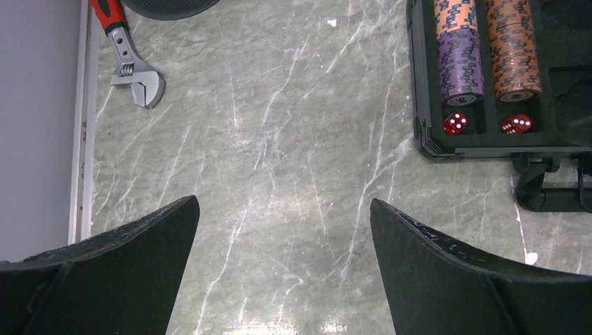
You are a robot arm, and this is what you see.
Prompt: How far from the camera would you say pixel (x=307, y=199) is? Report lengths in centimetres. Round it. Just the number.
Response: 35

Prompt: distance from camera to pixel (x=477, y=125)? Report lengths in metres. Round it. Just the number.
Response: 0.31

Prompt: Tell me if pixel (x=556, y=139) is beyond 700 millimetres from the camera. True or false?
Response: false

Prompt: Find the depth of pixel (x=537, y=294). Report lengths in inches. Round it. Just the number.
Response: 2

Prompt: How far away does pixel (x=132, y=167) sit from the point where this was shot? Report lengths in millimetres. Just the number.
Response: 381

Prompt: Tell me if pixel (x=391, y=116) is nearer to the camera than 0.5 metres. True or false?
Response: true

